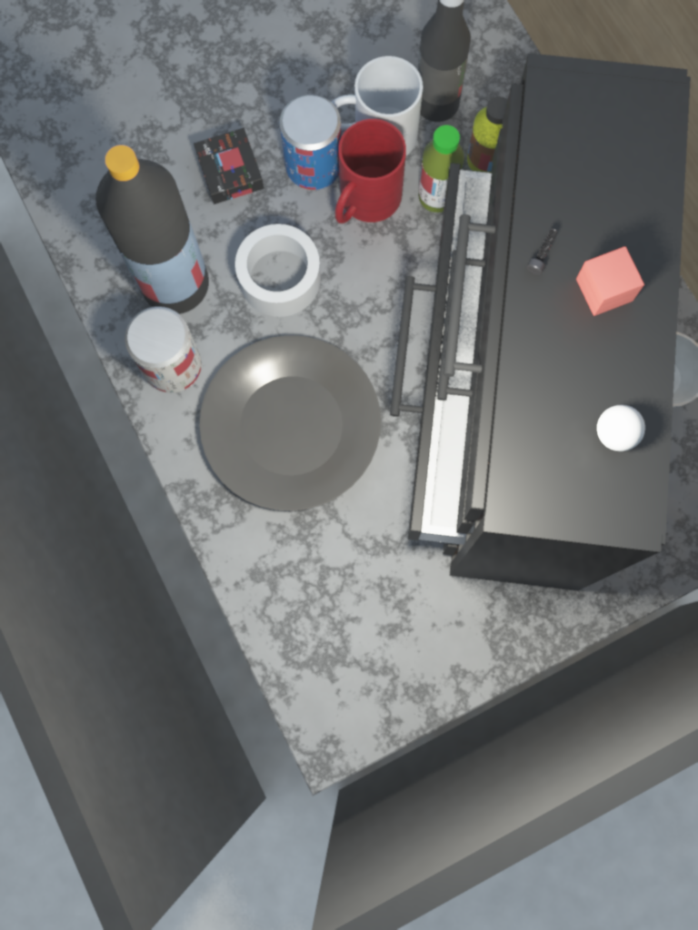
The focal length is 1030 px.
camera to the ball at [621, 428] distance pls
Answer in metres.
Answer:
0.88
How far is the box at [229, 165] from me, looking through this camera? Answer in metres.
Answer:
1.32
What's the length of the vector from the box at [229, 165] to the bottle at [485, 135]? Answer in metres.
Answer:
0.33
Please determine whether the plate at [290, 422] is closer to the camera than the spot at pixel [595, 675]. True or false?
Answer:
True.
